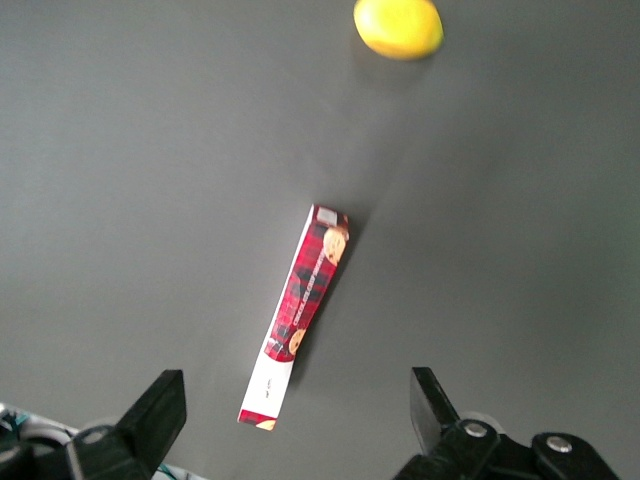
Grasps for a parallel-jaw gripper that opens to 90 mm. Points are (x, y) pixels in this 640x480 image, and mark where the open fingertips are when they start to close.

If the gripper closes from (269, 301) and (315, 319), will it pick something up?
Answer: Yes

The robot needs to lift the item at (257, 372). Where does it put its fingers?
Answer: [[261, 318], [311, 334]]

